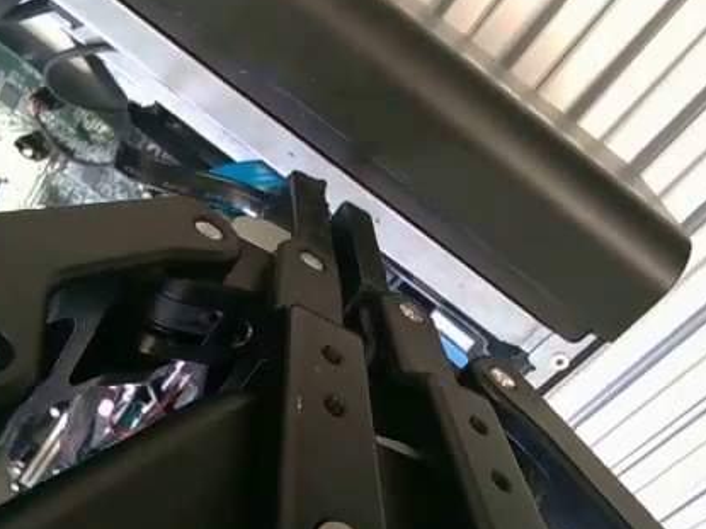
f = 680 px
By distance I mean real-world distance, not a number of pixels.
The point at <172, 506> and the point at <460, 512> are 3.4 centimeters apart.
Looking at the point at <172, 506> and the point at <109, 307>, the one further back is the point at <109, 307>.
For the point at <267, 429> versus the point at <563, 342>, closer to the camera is the point at <267, 429>.
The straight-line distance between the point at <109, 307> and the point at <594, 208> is 12.1 centimeters.
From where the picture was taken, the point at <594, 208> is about 17.1 centimeters away.
